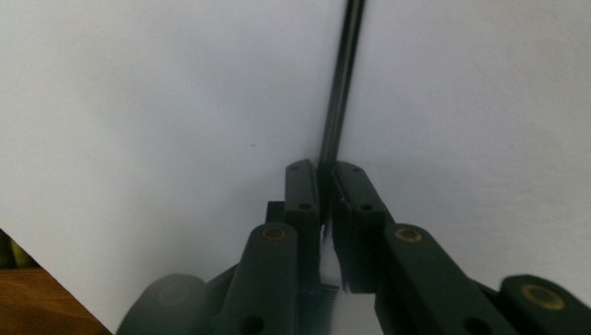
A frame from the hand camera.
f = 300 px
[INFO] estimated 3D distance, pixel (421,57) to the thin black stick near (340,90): 3cm
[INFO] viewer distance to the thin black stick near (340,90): 10cm
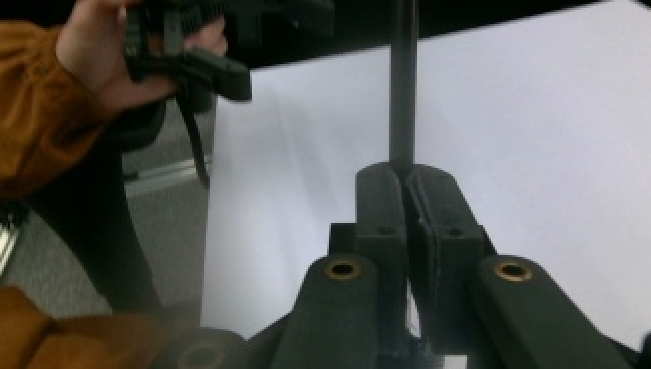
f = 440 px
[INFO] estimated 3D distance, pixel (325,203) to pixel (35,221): 141cm
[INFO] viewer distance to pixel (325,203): 35cm
